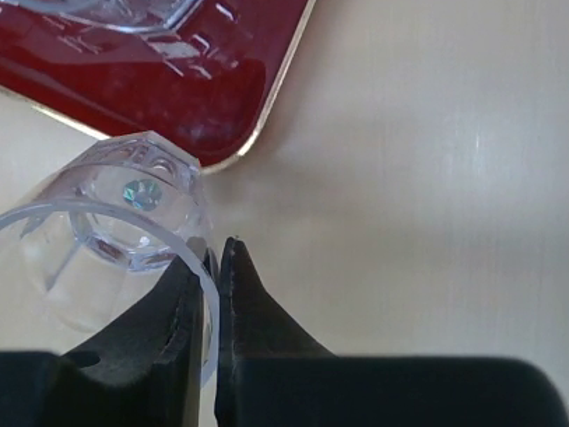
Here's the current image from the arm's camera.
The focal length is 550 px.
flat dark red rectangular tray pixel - [246, 13]
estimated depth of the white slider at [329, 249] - Not in the image
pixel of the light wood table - [484, 125]
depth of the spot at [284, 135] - 22 cm
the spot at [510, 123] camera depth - 21 cm
